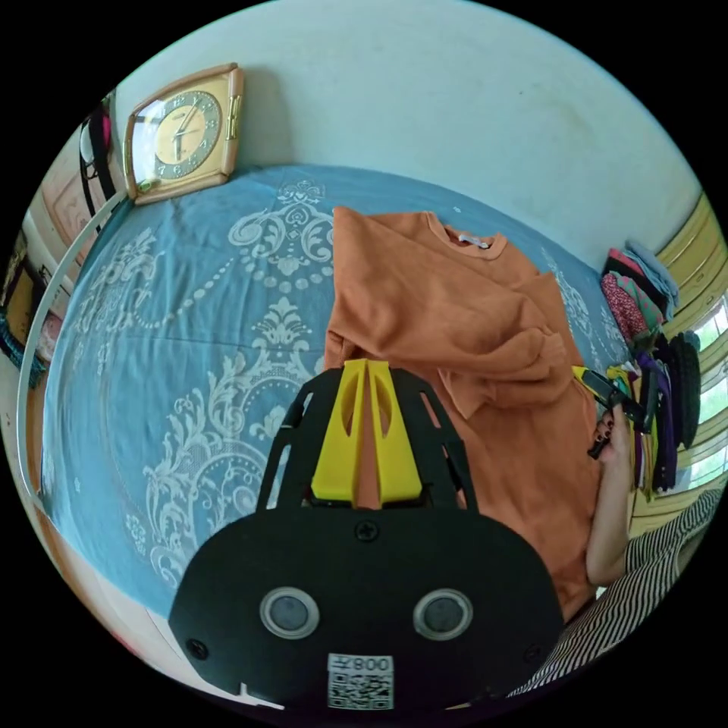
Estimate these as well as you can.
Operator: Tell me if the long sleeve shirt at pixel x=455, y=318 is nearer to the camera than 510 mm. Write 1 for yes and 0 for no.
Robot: 1
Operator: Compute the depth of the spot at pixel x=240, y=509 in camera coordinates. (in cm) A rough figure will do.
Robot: The spot at pixel x=240, y=509 sits about 20 cm away.
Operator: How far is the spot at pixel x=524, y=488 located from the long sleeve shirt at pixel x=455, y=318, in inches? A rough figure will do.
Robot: It's about 12 in.
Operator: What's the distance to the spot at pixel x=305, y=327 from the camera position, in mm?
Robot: That's 297 mm.
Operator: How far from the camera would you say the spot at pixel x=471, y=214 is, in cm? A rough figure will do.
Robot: Maybe 48 cm.
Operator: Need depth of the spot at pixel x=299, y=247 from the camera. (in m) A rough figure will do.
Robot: Approximately 0.34 m.
